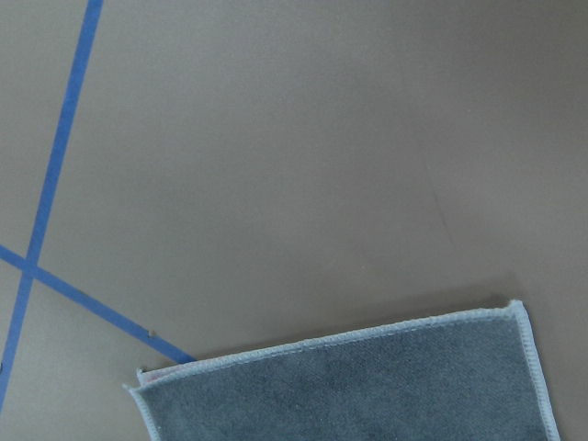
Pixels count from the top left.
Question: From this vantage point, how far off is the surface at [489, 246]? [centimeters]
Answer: I'd say 22.1 cm.

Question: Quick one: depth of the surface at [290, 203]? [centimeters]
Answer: Maybe 24.4 cm.

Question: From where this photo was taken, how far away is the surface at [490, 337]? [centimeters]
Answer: The surface at [490, 337] sits about 22.6 cm away.

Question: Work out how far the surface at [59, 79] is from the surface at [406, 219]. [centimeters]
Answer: approx 23.2 cm

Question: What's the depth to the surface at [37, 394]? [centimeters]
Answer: It's roughly 32.1 cm from the lens.

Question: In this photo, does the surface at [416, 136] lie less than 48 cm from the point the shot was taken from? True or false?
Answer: True.

